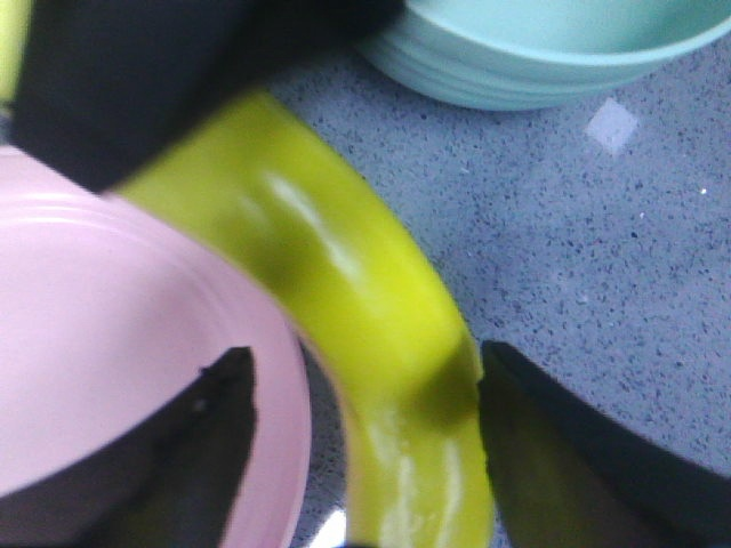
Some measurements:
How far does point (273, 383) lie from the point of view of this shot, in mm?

204mm

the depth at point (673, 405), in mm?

248mm

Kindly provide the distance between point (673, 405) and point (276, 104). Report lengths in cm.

22.5cm

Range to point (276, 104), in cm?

11.2cm

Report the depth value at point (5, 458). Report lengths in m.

0.196m

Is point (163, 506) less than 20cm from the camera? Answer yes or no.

Yes

